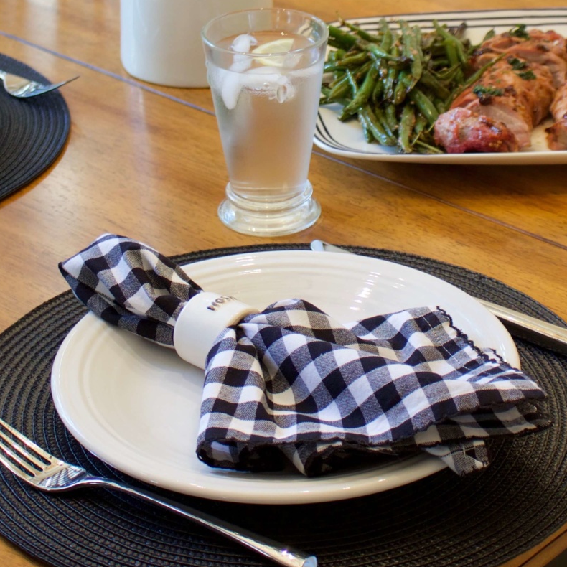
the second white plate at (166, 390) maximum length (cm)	25
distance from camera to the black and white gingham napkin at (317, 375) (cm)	102
